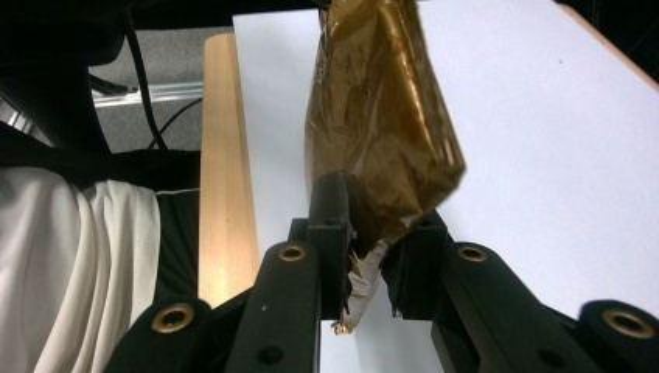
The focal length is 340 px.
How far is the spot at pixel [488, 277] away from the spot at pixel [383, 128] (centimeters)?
The real-world distance between the spot at pixel [488, 277] and the spot at pixel [383, 128] is approximately 3.6cm.
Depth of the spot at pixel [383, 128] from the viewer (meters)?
The z-distance from the camera to the spot at pixel [383, 128] is 0.070m.
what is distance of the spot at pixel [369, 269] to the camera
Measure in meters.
From the viewpoint of this photo, the spot at pixel [369, 269] is 0.090m away.
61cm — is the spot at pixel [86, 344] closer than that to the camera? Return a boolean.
True
